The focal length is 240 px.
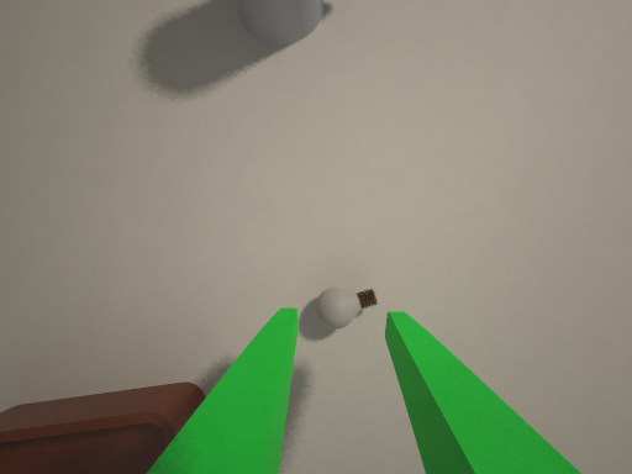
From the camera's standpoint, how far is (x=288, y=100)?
19.6cm

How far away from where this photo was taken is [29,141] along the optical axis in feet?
0.647

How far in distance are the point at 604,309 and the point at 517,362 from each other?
0.239 feet

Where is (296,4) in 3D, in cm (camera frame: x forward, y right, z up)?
(17.6, -1.4, 17.2)

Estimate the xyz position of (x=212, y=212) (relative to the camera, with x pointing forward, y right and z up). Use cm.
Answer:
(18.5, -8.0, 1.9)

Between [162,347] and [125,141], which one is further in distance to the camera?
[125,141]

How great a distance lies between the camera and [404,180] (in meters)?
0.184

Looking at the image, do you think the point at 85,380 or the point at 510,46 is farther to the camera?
the point at 510,46

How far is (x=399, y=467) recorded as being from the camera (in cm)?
15.7

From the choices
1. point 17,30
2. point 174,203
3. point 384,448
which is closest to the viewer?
point 384,448

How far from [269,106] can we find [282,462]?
26.1 cm

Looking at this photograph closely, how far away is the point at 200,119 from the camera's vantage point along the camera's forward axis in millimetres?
196

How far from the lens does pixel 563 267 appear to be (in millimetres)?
172

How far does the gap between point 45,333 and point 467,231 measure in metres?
0.321

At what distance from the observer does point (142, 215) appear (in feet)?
0.610

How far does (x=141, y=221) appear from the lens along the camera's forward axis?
0.607ft

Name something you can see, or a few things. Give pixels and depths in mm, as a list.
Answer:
- bulb (342,306): 147 mm

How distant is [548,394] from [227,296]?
0.759 ft
